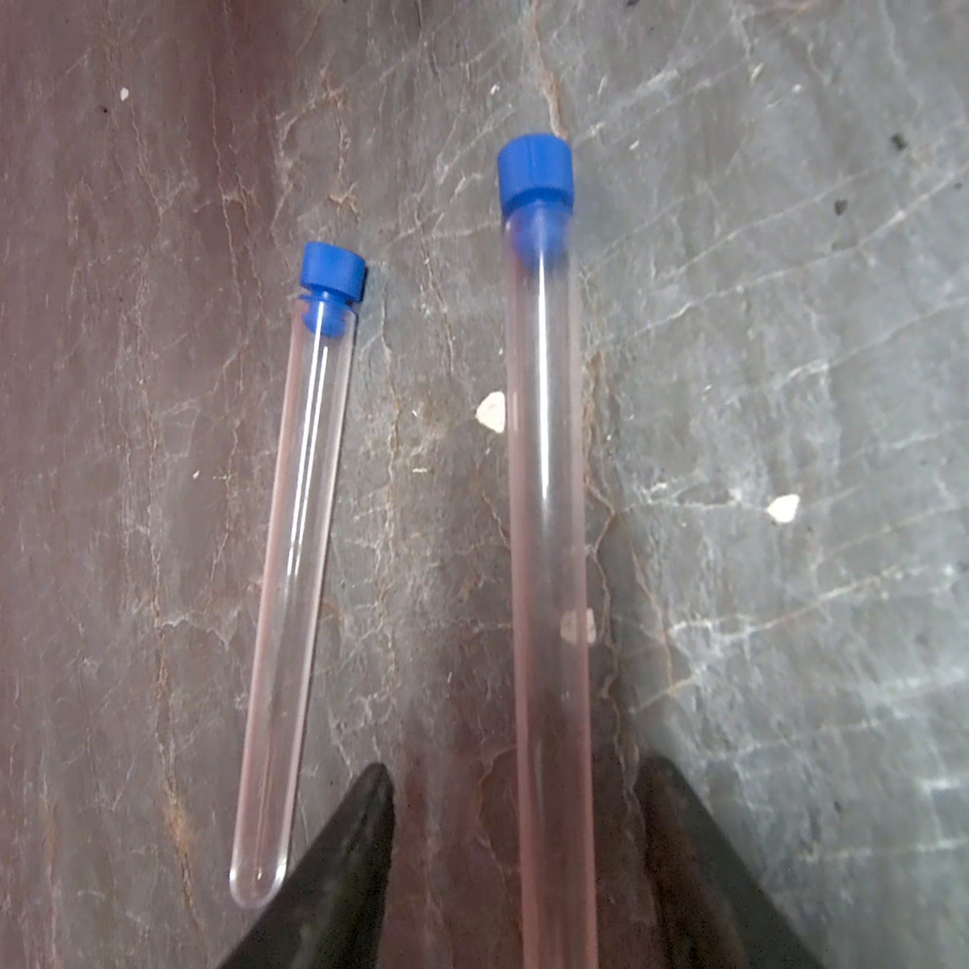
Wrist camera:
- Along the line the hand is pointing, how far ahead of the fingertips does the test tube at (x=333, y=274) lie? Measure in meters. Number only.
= 0.08
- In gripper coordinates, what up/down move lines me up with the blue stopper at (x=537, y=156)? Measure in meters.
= 0.09 up
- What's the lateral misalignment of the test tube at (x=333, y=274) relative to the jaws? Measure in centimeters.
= 5 left
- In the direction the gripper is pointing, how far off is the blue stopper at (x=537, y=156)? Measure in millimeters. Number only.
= 60
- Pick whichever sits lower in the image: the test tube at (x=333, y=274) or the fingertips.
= The fingertips
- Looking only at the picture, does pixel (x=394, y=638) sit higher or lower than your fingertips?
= Higher
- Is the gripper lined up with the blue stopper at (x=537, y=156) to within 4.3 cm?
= No
